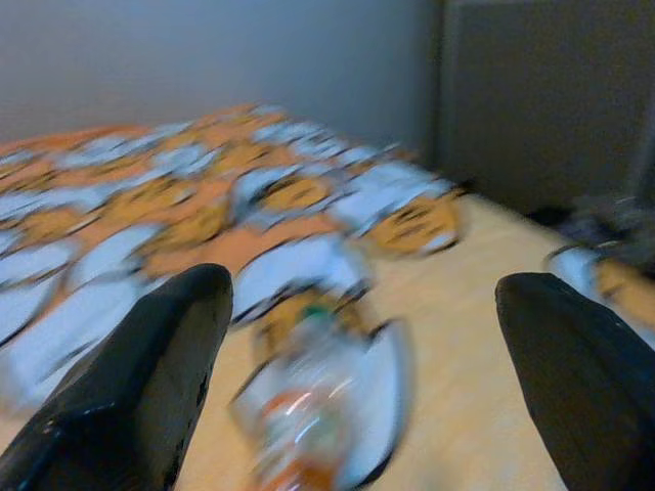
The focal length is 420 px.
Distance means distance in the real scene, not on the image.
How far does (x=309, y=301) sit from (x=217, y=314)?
24.5 centimetres

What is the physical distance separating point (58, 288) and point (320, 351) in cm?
26.7

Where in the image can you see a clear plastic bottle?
(304, 413)

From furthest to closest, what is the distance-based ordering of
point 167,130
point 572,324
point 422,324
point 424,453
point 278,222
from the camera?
point 167,130
point 278,222
point 422,324
point 424,453
point 572,324

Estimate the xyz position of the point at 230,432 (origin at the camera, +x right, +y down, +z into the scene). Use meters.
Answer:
(-0.058, 0.108, 0.239)

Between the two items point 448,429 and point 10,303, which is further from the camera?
point 10,303

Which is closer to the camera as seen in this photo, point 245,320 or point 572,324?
point 572,324

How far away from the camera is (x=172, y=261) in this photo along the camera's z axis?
40.9cm

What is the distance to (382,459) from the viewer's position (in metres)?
0.226

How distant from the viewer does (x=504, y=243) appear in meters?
0.404

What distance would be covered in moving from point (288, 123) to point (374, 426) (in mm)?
722

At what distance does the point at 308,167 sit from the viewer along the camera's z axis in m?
0.619

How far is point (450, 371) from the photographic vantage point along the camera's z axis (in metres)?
0.277

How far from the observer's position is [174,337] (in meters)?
0.069

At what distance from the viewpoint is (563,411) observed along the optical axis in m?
0.075

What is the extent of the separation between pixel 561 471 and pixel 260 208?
0.455m

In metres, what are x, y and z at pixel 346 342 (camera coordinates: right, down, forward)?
(0.011, 0.070, 0.299)

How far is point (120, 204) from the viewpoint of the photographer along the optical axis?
562 millimetres
